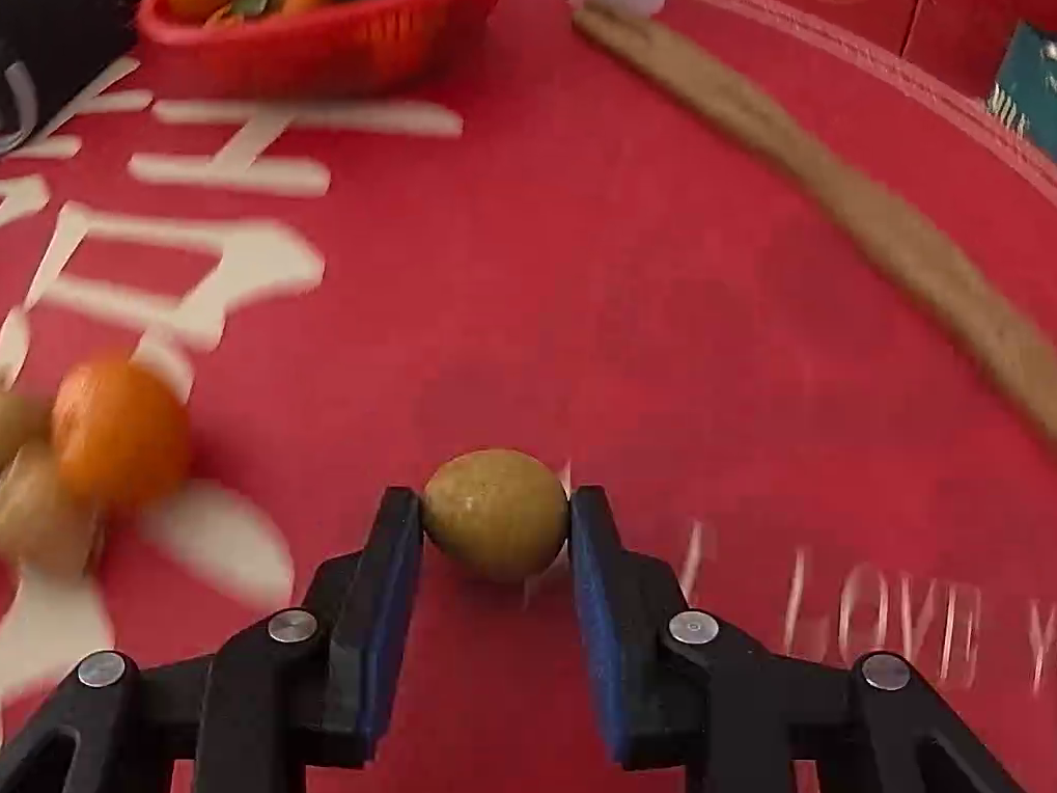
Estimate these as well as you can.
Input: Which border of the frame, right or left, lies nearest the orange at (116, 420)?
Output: left
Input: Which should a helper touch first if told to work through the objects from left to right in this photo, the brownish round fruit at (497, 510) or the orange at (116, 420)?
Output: the orange
